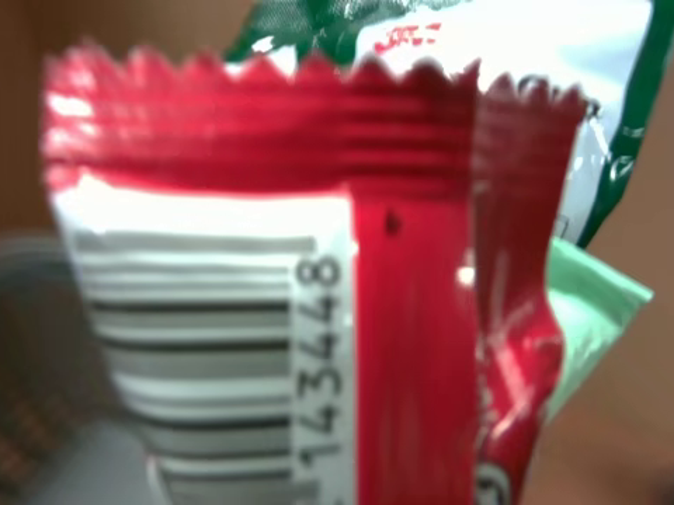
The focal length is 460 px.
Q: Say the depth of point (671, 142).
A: ~41.1 cm
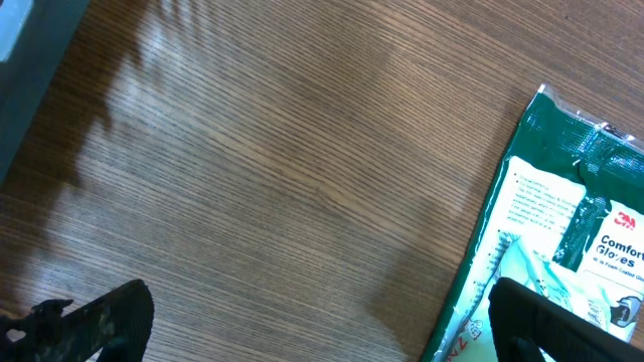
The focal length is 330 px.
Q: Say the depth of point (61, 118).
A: ~16.9 cm
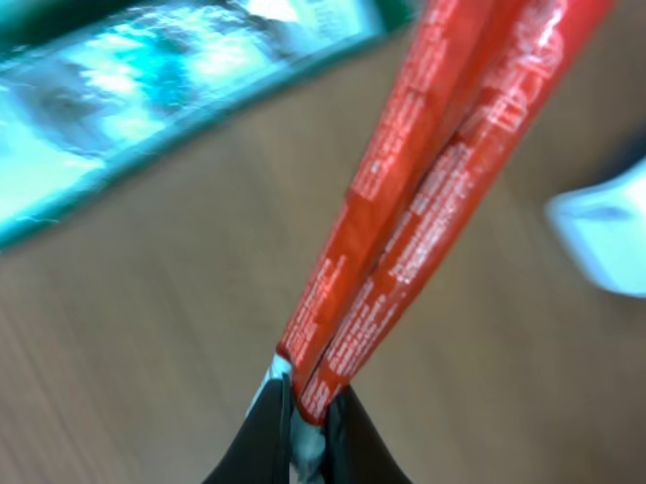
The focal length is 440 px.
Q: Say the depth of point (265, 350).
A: ~23.7 cm
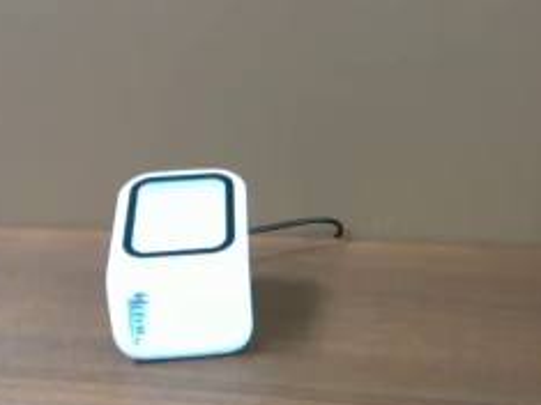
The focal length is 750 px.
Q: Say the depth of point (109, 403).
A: ~44.6 cm
